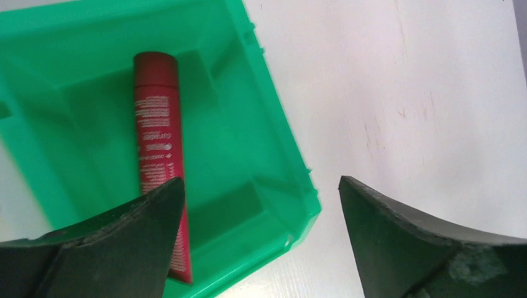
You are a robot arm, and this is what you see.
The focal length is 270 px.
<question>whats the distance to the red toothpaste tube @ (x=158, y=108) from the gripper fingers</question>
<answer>about 8.2 cm</answer>
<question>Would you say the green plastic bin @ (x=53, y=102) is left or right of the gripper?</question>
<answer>left</answer>
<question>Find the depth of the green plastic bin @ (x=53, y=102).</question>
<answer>about 16.1 cm</answer>
